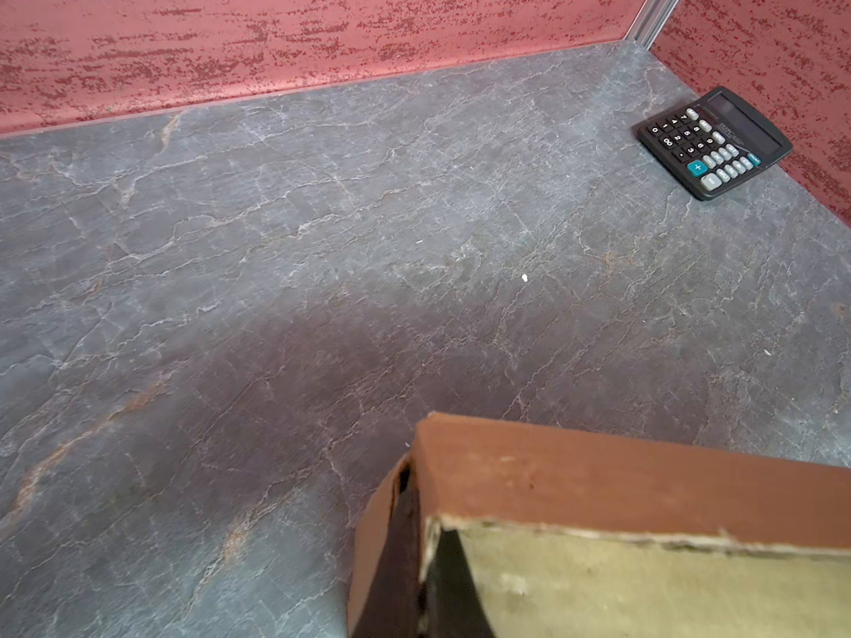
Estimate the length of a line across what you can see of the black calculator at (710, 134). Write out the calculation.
Actual size ≈ 12.0 cm
Opposite edges: (691, 103), (740, 183)
Apparent size = sqrt((740 - 691)^2 + (183 - 103)^2) = 94 px
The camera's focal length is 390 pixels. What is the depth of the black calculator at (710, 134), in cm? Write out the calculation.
Depth = focal length * actual size / apparent size = 390 * 12.0 / 94 = 49.8 cm
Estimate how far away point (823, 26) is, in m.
0.491
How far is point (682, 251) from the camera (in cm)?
40.1
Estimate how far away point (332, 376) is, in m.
0.271
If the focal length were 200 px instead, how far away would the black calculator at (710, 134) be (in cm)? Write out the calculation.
Depth = focal length * actual size / apparent size = 200 * 12.0 / 94 = 25.5 cm
